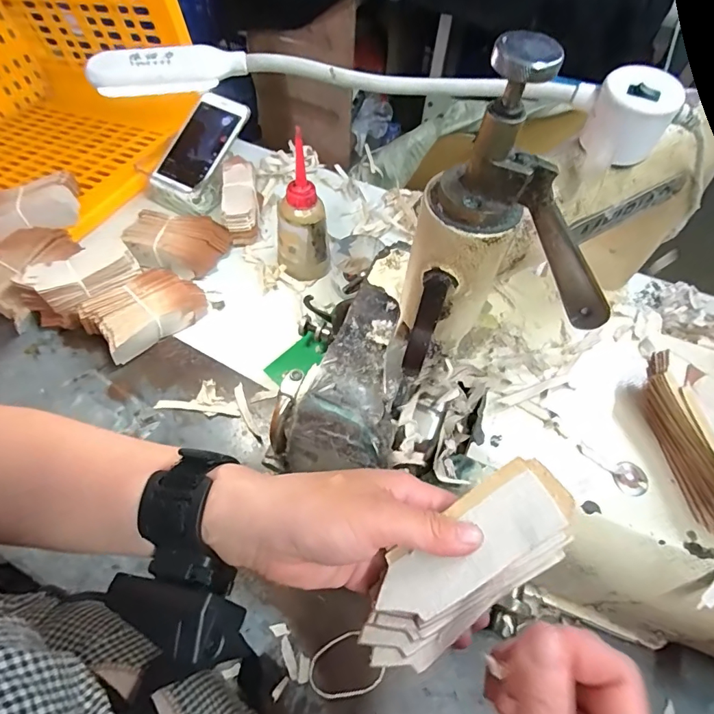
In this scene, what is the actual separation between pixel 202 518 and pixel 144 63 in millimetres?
244

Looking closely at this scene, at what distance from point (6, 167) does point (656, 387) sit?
2.854ft

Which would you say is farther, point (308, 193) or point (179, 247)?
point (179, 247)

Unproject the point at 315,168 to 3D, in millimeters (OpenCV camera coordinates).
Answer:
(-63, -288, 678)

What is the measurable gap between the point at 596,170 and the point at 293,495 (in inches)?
8.85

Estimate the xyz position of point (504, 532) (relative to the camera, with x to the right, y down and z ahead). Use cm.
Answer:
(7.6, 9.0, 22.8)

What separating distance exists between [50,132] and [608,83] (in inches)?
32.73

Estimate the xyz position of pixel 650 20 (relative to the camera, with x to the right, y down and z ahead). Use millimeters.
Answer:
(745, -853, 1128)

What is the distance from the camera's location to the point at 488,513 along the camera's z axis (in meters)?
0.236

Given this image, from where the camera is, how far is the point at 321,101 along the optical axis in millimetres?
1722

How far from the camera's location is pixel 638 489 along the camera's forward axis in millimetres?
313

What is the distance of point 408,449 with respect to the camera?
317 mm

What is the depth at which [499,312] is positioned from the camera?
38.7 centimetres

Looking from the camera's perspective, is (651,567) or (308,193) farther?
(308,193)

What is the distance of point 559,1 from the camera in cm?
117.2

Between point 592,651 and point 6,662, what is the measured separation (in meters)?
0.230

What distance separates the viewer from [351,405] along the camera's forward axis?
337mm

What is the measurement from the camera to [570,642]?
0.187 metres

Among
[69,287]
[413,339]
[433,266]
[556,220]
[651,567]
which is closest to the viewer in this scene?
[556,220]

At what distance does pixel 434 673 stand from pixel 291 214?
0.462 metres

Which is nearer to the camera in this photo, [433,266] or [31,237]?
[433,266]

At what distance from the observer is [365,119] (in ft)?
5.567

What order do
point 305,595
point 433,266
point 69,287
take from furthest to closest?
1. point 69,287
2. point 305,595
3. point 433,266
